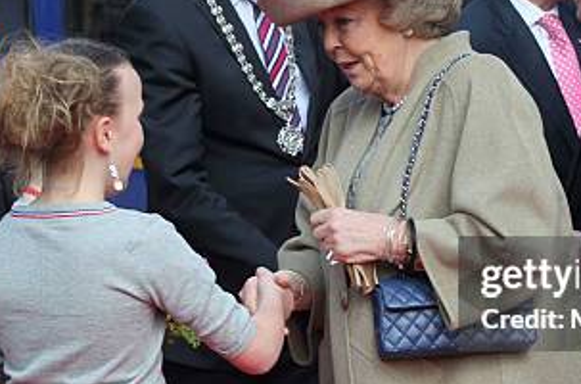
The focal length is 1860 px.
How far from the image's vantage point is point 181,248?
3.13 metres

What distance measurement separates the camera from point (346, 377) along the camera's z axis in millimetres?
3301

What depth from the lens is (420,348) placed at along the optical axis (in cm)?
318

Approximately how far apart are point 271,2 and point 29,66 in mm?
585

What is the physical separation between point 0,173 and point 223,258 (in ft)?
1.99

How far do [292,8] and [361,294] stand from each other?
55cm

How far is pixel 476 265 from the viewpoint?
3.14m

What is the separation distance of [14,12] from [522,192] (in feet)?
4.74

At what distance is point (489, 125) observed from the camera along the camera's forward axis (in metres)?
3.16

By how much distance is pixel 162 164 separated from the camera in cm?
429

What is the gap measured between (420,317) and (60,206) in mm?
642

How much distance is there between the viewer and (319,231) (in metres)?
3.22

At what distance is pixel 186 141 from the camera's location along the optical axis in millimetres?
4302

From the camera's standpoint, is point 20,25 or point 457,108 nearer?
point 457,108

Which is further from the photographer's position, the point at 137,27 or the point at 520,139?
the point at 137,27

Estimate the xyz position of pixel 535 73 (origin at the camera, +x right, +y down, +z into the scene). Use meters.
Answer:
(0.59, -0.28, 4.47)

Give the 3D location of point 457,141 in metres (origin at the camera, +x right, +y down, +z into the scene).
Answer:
(0.29, -0.09, 3.20)

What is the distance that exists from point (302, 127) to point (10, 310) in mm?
1489

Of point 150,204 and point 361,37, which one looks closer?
point 361,37

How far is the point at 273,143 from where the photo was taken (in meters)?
4.42

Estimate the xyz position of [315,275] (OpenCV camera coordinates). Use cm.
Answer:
(5, 16, 353)
